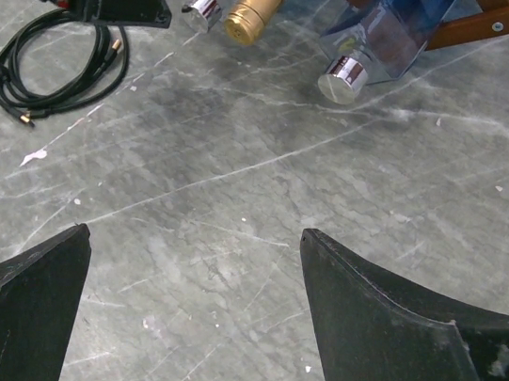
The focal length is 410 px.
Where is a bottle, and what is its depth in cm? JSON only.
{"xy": [376, 38], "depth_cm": 31.5}
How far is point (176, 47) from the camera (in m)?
0.474
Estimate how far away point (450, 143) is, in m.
0.368
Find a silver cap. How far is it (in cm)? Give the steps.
Pixel: (343, 79)
Edges: (330, 99), (356, 60)
Apparent size = sqrt((356 - 330)^2 + (99 - 60)^2) = 47 px
Physical size ≈ 3.5 cm
Distance = focal length * physical size / apparent size = 410 * 3.5 / 47 = 30.5 cm
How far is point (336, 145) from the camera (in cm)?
38.7
